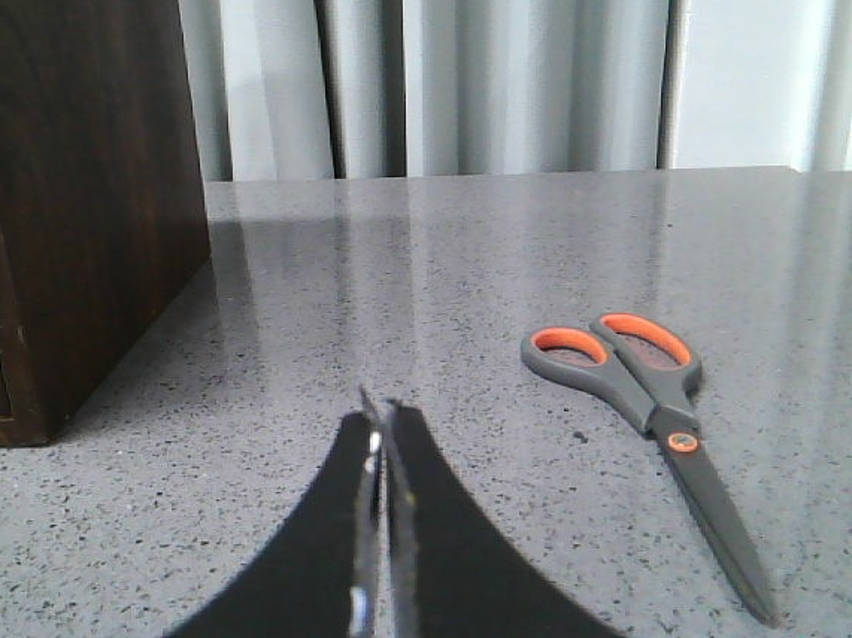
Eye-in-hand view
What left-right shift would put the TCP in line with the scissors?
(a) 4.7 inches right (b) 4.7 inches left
(a) 4.7 inches right
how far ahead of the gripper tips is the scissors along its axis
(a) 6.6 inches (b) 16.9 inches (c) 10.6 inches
(a) 6.6 inches
